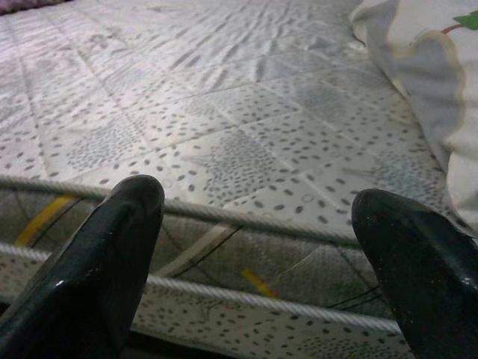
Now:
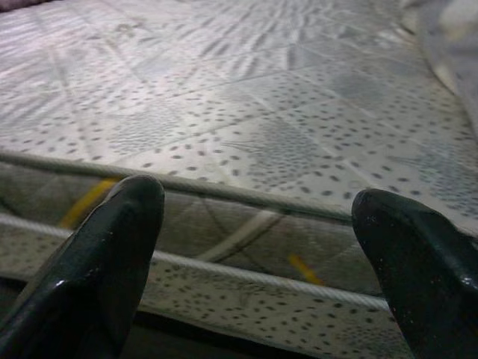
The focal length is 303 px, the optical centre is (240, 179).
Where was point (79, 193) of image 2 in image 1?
[35, 210]
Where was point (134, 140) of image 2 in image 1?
[93, 155]
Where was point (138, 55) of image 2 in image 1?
[108, 67]
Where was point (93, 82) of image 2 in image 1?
[59, 95]
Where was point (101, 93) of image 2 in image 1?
[65, 107]
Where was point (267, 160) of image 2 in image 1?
[224, 175]
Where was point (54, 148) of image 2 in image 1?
[10, 165]
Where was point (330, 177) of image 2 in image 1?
[284, 191]
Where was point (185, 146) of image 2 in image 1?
[144, 162]
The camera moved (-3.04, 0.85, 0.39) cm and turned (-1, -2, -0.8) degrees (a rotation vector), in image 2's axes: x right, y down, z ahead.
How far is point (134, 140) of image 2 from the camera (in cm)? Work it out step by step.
In image 1: (93, 155)
Lens distortion: small
Corrected for the turn = (93, 155) rotated by (1, 2, 0.8) degrees = (106, 148)
Parallax in x = 106 - 134 = -28 px
Pixels from centre = 106 - 240 = -134 px
Depth = (focal length × move right - pixels from centre × move ahead) / parallax = (303 × (-3.04) - (-134) × 0.39) / (-28) = (-921.12 - (-52.26)) / (-28) = -868.86 / (-28) = 31.0 cm
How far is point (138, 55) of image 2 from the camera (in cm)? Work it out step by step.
In image 1: (108, 67)
Lens distortion: small
Corrected for the turn = (108, 67) rotated by (1, 2, 0.8) degrees = (121, 61)
Parallax in x = 121 - 138 = -17 px
Pixels from centre = 121 - 240 = -119 px
Depth = (focal length × move right - pixels from centre × move ahead) / parallax = (303 × (-3.04) - (-119) × 0.39) / (-17) = (-921.12 - (-46.41)) / (-17) = -874.71 / (-17) = 51.5 cm
